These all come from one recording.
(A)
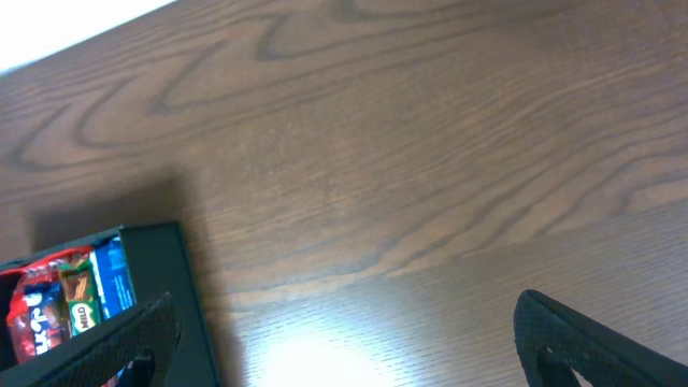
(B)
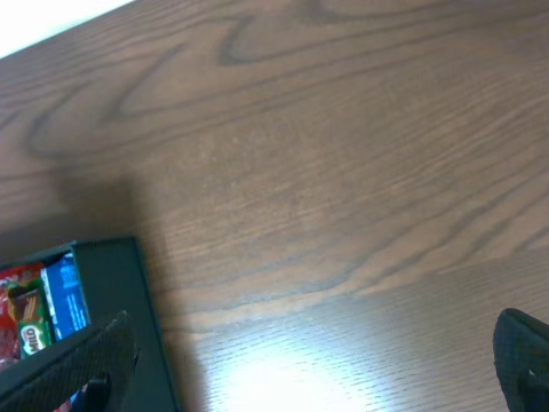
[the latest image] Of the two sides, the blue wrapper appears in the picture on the left.
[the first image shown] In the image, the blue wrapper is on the left.
